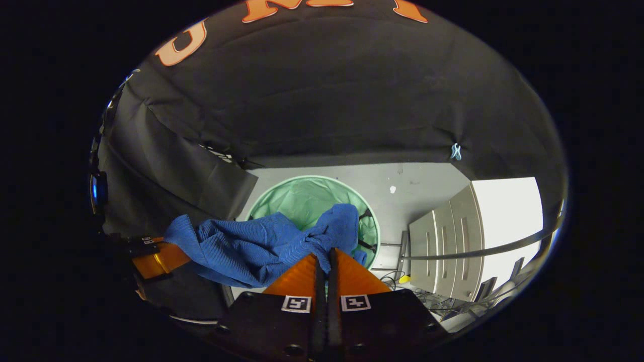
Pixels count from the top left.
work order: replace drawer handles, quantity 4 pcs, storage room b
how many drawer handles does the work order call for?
4 pcs

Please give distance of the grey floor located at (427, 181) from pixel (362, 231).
80.9 centimetres

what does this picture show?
a fisheye view of a gripper with a blue cloth above a green fabric bin, next to a drawer cabinet.

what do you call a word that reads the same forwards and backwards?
it's called a palindrome.

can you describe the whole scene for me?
a gripper with orange fingers is in the foreground with some blue fabric, over a round green fabric bin on a grey floor. a white cabinet with drawers stands on the right, and black fabric with big orange letters hangs behind it all. the view is a round fisheye shot with dark edges.

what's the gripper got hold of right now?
it's holding a piece of blue cloth.

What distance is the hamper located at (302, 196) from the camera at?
60.3 centimetres

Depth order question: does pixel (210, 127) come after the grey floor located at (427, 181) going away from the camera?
no

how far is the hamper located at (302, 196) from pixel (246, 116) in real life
53.7 centimetres

